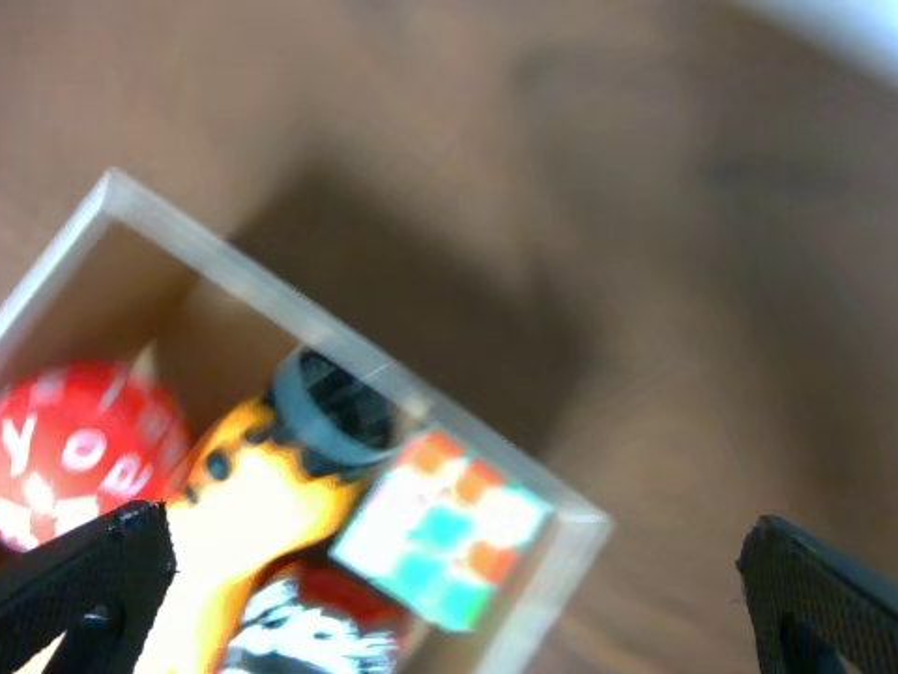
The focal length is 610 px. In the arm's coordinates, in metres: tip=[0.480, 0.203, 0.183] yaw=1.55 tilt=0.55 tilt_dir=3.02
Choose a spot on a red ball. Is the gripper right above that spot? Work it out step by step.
Red ball: at (79, 442)
Where the gripper would land: (429, 470)
Offset right in the image: about -0.106 m
Offset up in the image: about 0.012 m
Image right, in the arm's axes = (cos(yaw), sin(yaw)) = (cos(1.55), sin(1.55)) = (0.021, 1.000)
Image up, in the arm's axes = (-sin(yaw), cos(yaw)) = (-1.000, 0.021)
Move = offset right * image right + offset up * image up = -0.106 * (0.021, 1.000) + 0.012 * (-1.000, 0.021) = (-0.014, -0.106) m
Target = tip + move = (0.480, 0.203) + (-0.014, -0.106) = (0.466, 0.097) m
Distance to move = sqrt((-0.014)^2 + (-0.106)^2) = 0.107 m
Lined up (within 0.02 m)? 0.107 >= 0.02, so no
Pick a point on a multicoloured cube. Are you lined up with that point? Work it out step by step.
Multicoloured cube: at (438, 536)
Where the gripper would land: (429, 470)
Offset right in the image: about 0.004 m
Offset up in the image: about -0.024 m
Image right, in the arm's axes = (cos(yaw), sin(yaw)) = (cos(1.55), sin(1.55)) = (0.021, 1.000)
Image up, in the arm's axes = (-sin(yaw), cos(yaw)) = (-1.000, 0.021)
Move = offset right * image right + offset up * image up = 0.004 * (0.021, 1.000) + (-0.024) * (-1.000, 0.021) = (0.024, 0.003) m
Target = tip + move = (0.480, 0.203) + (0.024, 0.003) = (0.504, 0.206) m
Distance to move = sqrt(0.024^2 + 0.003^2) = 0.024 m
Lined up (within 0.02 m)? 0.024 >= 0.02, so no
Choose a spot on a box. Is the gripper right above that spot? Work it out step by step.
Box: at (139, 287)
Where the gripper would land: (429, 470)
Offset right in the image: about -0.114 m
Offset up in the image: about 0.069 m
Image right, in the arm's axes = (cos(yaw), sin(yaw)) = (cos(1.55), sin(1.55)) = (0.021, 1.000)
Image up, in the arm's axes = (-sin(yaw), cos(yaw)) = (-1.000, 0.021)
Move = offset right * image right + offset up * image up = -0.114 * (0.021, 1.000) + 0.069 * (-1.000, 0.021) = (-0.071, -0.113) m
Target = tip + move = (0.480, 0.203) + (-0.071, -0.113) = (0.409, 0.090) m
Distance to move = sqrt((-0.071)^2 + (-0.113)^2) = 0.133 m
Lined up (within 0.02 m)? 0.133 >= 0.02, so no
